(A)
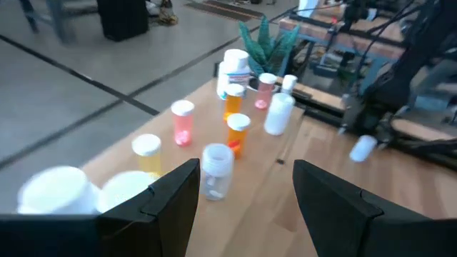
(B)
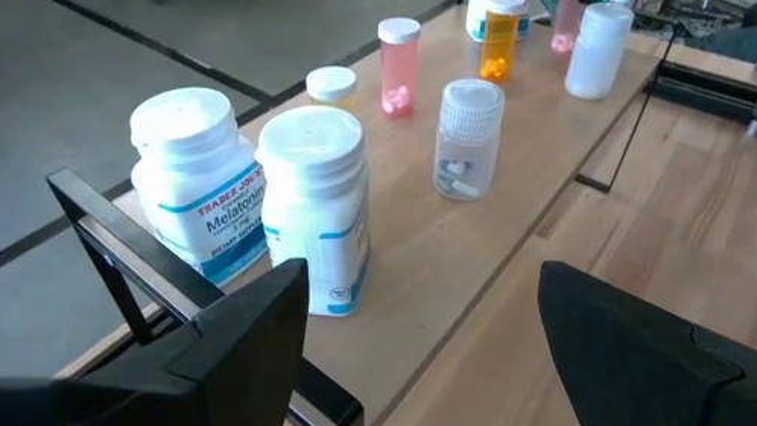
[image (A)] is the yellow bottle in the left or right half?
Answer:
left
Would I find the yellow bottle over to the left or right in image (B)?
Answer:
right
